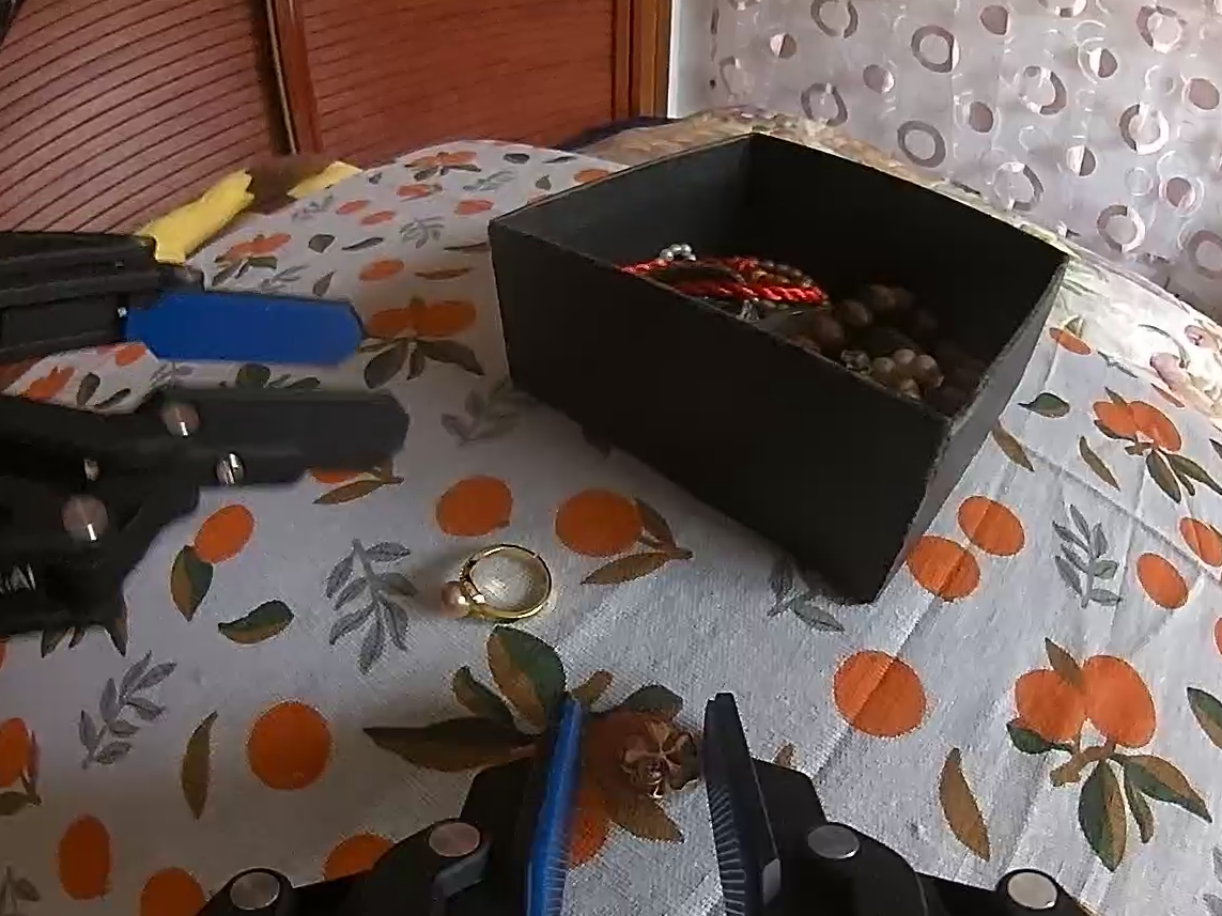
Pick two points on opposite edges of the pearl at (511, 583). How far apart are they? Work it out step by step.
True span ≈ 2.5 cm
Edges: (445, 583), (553, 583)
Span in pixels = 553 − 445 = 108 px
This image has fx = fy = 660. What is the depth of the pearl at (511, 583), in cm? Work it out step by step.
Distance = focal length × true span ÷ span in pixels = 660 × 2.5 ÷ 108 = 15.3 cm
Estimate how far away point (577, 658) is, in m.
0.141
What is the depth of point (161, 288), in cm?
11.3
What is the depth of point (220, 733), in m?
0.126
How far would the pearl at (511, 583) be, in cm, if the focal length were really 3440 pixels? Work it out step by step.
Distance = focal length × true span ÷ span in pixels = 3440 × 2.5 ÷ 108 = 79.6 cm
